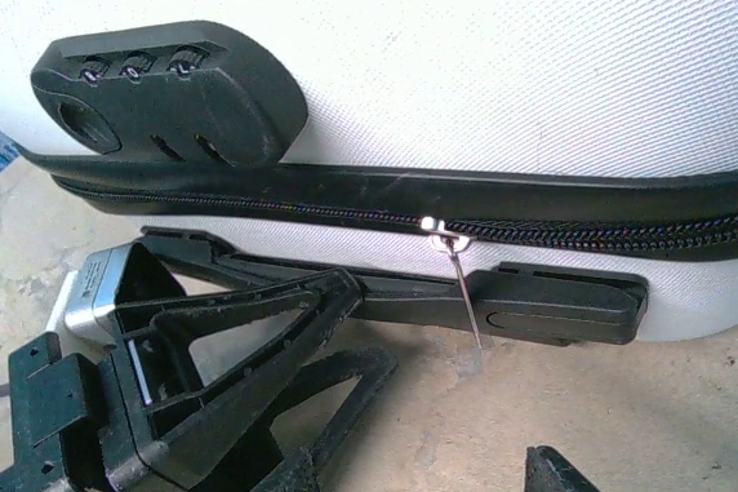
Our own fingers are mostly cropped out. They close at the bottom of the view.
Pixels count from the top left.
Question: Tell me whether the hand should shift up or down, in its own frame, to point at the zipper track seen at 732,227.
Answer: Up.

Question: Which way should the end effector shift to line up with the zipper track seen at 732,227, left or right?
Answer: Right.

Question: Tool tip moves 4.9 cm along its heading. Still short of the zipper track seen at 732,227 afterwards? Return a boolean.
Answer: False

